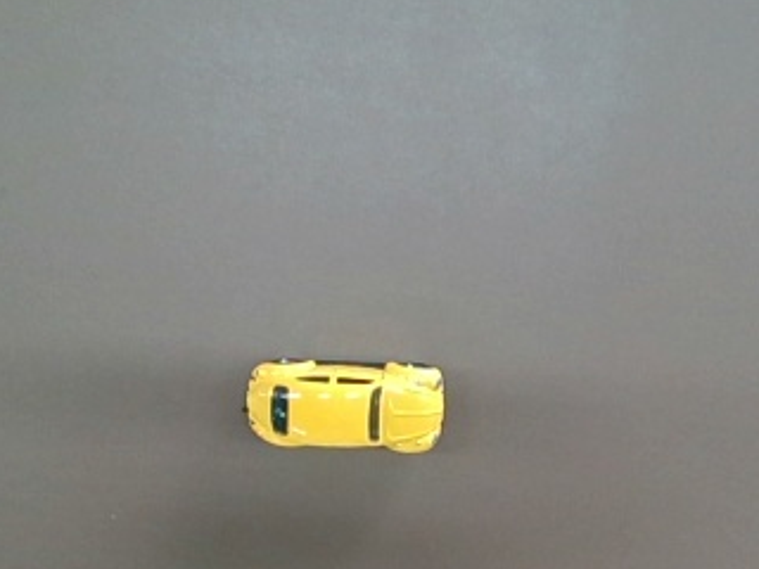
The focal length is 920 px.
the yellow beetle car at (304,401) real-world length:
10.0cm
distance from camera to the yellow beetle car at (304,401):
46.1cm
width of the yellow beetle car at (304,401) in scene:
4.5cm
